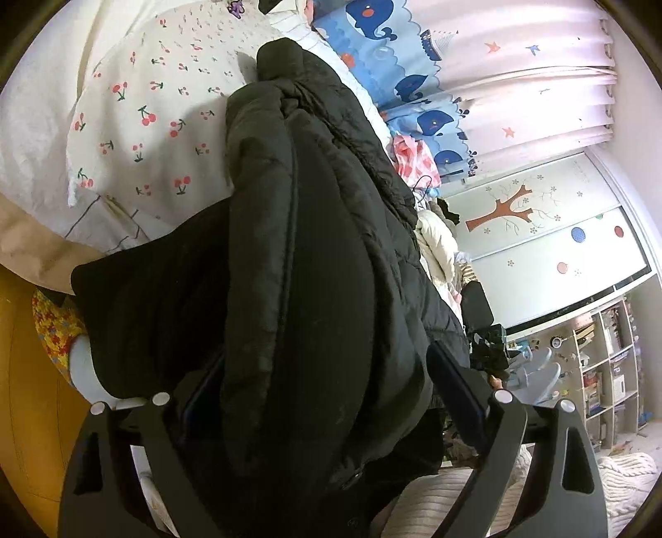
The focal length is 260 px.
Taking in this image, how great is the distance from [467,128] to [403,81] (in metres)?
0.491

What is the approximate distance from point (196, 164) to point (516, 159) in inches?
81.51

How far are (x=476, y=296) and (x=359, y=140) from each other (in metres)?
1.526

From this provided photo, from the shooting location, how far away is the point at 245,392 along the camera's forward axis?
0.073 metres

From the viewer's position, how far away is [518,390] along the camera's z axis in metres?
0.841

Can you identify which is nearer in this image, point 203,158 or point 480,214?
point 203,158

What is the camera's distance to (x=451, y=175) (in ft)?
5.262

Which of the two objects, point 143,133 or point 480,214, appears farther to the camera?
point 480,214

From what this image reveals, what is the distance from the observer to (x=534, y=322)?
1307 millimetres

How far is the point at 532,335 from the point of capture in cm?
130.1

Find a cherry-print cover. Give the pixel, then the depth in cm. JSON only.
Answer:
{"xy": [157, 116], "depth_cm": 12.2}

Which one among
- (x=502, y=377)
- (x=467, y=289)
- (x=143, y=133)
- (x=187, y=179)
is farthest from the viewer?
(x=467, y=289)

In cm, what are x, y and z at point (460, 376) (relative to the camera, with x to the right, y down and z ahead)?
(4.8, 3.7, 8.1)

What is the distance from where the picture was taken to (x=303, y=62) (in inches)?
8.90

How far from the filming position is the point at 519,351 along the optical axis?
96.6 centimetres

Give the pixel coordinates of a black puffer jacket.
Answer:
(323,248)

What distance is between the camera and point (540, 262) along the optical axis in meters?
1.367

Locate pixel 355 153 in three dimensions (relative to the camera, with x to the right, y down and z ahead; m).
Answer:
(0.029, -0.149, 0.281)

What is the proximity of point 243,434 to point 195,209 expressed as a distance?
168 millimetres

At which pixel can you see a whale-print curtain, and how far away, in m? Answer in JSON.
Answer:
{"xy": [414, 83], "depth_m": 1.008}
